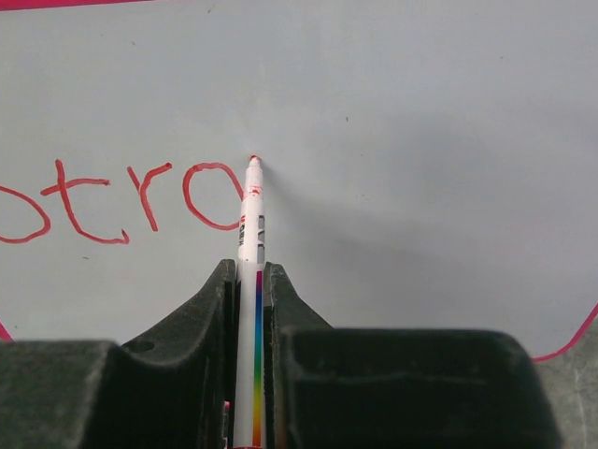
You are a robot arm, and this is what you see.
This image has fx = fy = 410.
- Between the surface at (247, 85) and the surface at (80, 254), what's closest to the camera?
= surface at (247, 85)
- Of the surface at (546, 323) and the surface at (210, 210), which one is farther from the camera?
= surface at (546, 323)
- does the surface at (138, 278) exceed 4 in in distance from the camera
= yes
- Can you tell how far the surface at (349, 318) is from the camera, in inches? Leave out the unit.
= 11.0
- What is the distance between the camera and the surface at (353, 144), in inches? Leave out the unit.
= 7.7
